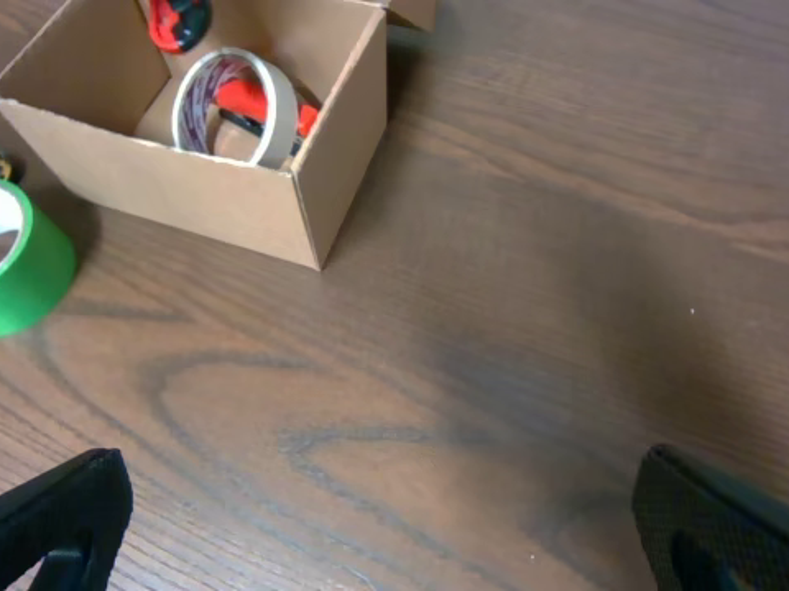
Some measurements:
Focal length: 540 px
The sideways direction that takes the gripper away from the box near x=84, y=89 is right.
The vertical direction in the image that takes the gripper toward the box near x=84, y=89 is up.
